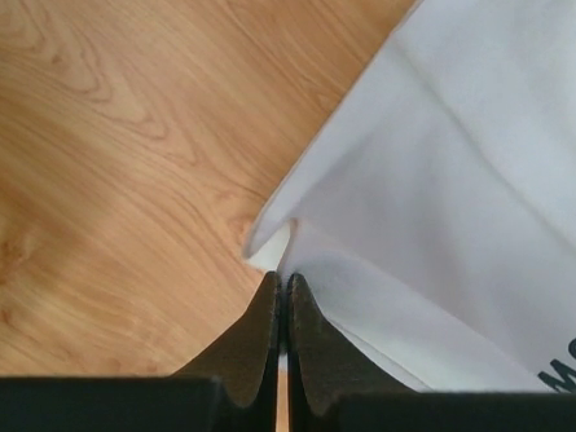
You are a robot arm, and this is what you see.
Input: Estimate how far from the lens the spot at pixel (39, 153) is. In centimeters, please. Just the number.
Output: 23.1
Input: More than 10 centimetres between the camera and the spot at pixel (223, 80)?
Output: yes
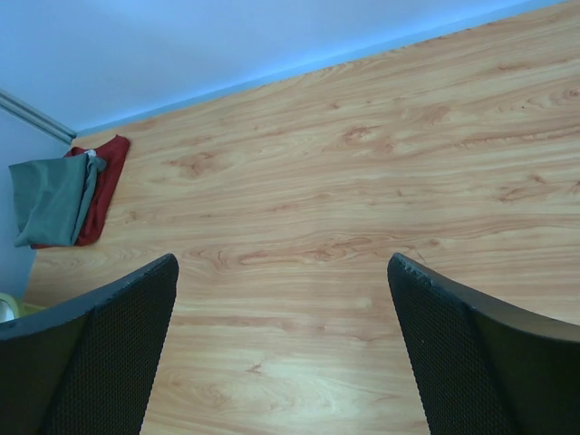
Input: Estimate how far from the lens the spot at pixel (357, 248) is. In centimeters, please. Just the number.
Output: 48.1
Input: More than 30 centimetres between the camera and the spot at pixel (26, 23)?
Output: yes
